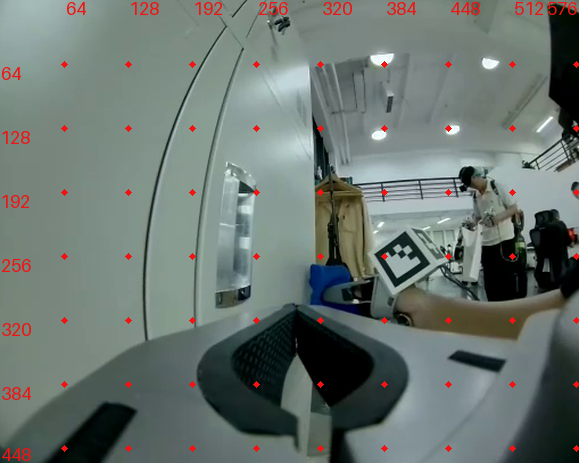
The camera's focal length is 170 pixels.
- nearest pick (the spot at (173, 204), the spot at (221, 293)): spot at (173, 204)
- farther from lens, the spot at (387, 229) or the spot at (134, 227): spot at (387, 229)
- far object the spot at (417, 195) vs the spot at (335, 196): spot at (417, 195)
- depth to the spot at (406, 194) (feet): 17.1
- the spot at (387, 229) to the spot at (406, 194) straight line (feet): 5.4
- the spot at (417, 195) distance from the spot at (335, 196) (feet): 18.7
